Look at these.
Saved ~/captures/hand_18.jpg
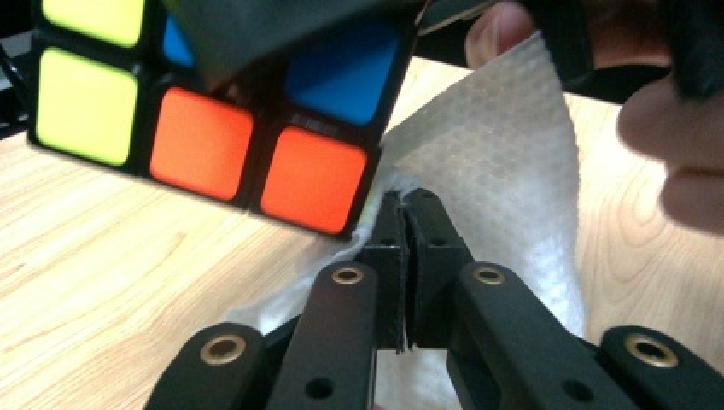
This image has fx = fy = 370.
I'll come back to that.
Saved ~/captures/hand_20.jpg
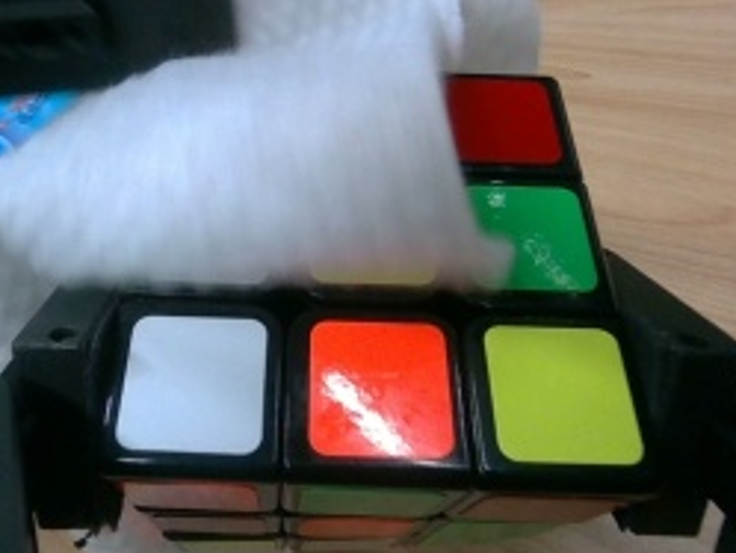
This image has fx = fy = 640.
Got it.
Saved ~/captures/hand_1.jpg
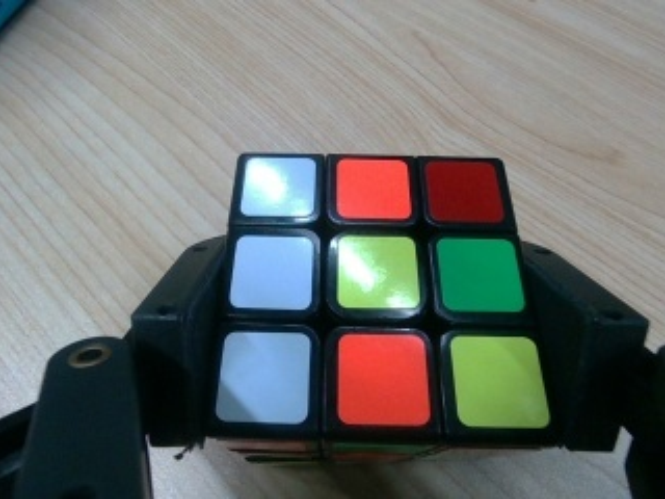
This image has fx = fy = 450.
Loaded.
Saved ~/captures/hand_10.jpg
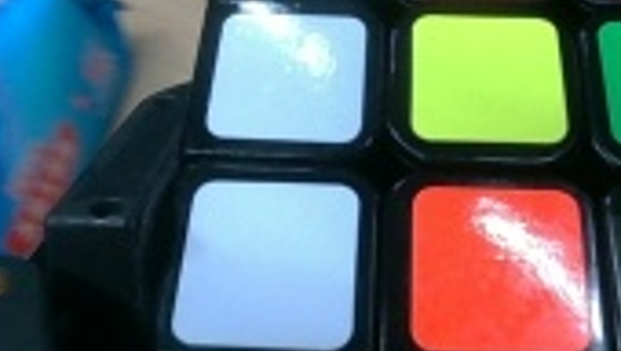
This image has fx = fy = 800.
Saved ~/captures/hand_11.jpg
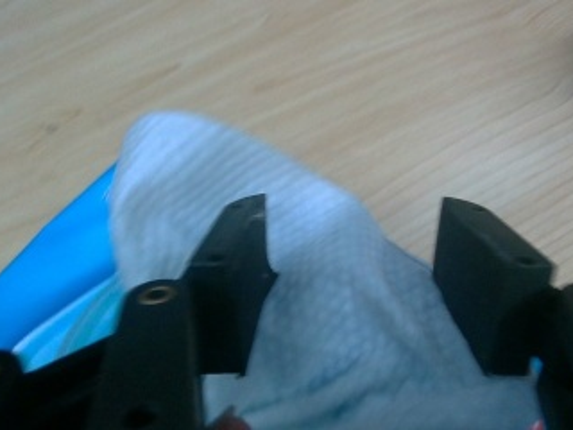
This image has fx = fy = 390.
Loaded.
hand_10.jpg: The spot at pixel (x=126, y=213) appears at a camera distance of 71 millimetres.
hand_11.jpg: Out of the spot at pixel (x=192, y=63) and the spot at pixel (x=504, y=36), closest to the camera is the spot at pixel (x=504, y=36).
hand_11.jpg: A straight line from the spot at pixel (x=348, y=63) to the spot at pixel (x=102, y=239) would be 178 millimetres long.
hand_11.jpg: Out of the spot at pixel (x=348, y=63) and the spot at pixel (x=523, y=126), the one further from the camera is the spot at pixel (x=348, y=63).
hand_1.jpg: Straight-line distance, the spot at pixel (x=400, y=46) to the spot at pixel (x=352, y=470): 166 millimetres.
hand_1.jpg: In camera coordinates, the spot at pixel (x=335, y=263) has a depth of 75 millimetres.
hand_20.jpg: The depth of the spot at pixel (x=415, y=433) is 71 millimetres.
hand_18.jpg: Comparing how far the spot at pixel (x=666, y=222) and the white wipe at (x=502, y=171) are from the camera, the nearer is the white wipe at (x=502, y=171).
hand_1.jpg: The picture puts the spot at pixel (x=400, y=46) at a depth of 195 millimetres.
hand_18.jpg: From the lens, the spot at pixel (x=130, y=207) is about 256 millimetres away.
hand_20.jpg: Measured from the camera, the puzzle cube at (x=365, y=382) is 74 millimetres away.
